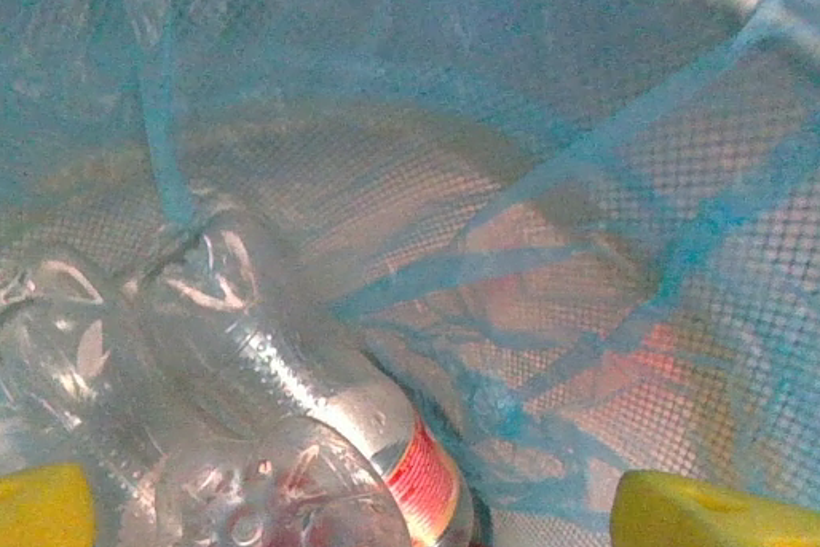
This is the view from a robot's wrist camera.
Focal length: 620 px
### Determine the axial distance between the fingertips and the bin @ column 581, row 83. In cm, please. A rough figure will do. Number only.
10

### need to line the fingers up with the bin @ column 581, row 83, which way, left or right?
right

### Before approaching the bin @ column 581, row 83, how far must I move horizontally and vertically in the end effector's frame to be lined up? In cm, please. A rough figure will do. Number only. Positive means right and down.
(6, -4)

